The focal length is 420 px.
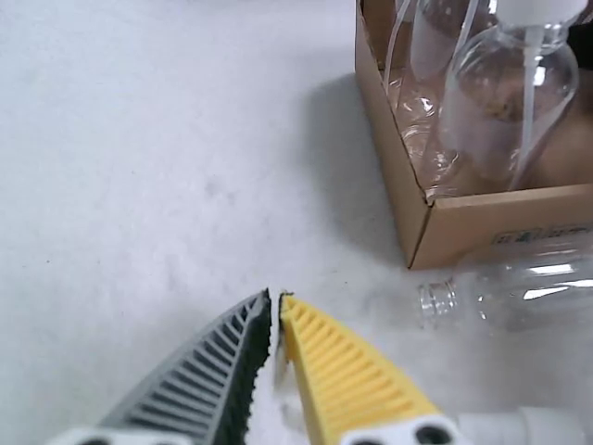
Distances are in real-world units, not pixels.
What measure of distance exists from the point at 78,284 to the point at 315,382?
0.16 metres

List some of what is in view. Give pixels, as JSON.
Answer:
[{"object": "capless clear bottle", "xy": [519, 288]}]

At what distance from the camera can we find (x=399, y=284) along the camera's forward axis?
0.19 meters

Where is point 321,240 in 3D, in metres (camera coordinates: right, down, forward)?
(0.012, 0.007, 0.209)

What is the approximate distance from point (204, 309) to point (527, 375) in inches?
5.52

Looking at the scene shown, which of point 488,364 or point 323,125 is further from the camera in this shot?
point 323,125

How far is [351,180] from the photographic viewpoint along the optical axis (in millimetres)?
227

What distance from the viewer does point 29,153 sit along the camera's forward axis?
0.26 m

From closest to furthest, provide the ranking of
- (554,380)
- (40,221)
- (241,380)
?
(241,380) < (554,380) < (40,221)

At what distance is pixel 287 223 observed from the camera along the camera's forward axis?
0.710ft

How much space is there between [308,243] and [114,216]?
0.11 m

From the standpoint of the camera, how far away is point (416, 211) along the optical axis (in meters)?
0.17

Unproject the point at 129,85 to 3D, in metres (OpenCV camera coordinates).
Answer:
(-0.115, -0.096, 0.288)

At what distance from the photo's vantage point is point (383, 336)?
0.18 metres

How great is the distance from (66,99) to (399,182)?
234mm

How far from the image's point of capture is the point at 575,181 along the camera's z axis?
0.687 ft

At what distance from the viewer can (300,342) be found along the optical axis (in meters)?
0.11
